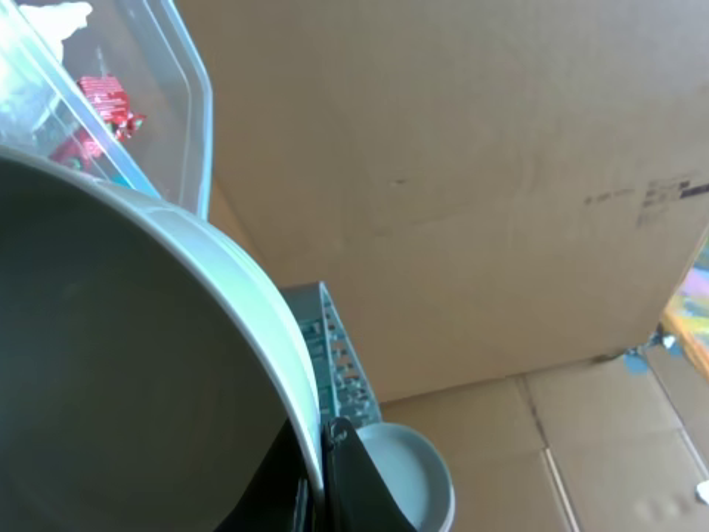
What's the camera depth reading for the spot at (576,392)? [centimetres]
Answer: Approx. 125.0 cm
i need the depth for the spot at (604,382)
[centimetres]
Answer: Approx. 125.4 cm
How big is the depth gap between the spot at (455,324) and the spot at (21,441)? [centimetres]
Answer: Approx. 91.8 cm
Does the spot at (61,376) fall at a range of less than 5.3 cm from the camera?
Answer: No
quick check: the spot at (322,37) or the spot at (390,361) closer to cam?
Answer: The spot at (322,37)
